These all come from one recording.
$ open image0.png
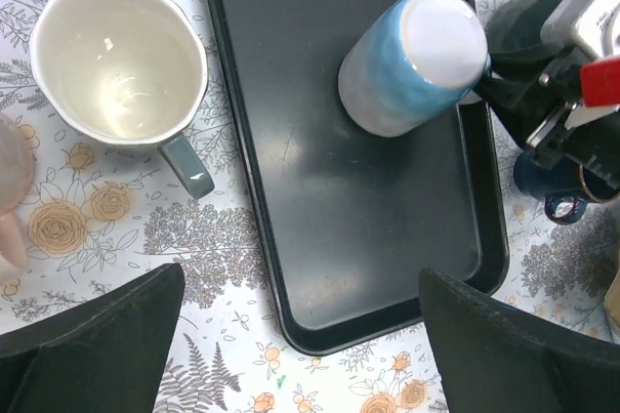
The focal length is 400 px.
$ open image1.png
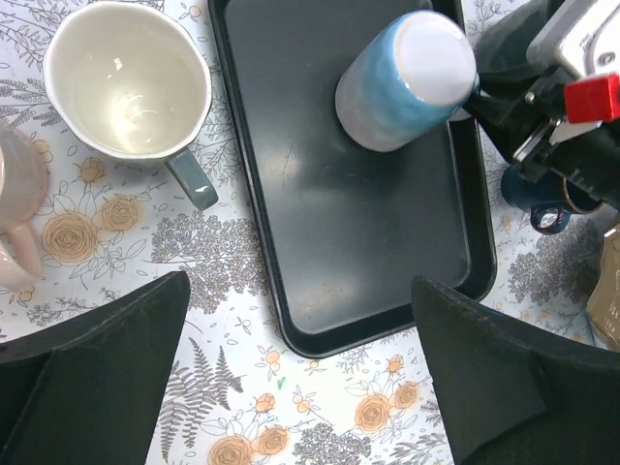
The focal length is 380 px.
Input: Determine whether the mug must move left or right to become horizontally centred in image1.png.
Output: right
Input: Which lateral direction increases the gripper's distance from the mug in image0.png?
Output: right
